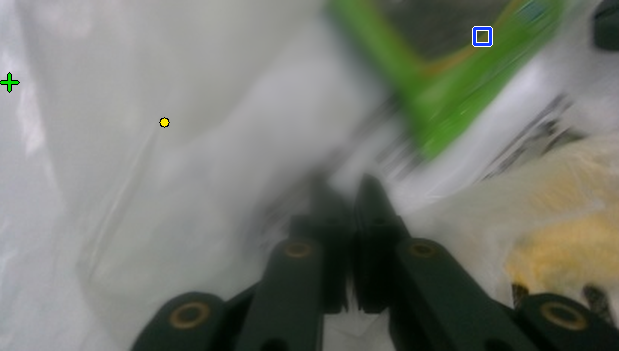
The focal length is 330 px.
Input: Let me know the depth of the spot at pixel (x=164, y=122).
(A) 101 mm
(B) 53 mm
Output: A
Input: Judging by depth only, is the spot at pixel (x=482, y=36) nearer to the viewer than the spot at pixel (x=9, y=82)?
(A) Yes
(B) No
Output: B
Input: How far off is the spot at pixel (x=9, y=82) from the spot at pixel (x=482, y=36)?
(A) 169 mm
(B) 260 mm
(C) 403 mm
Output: A
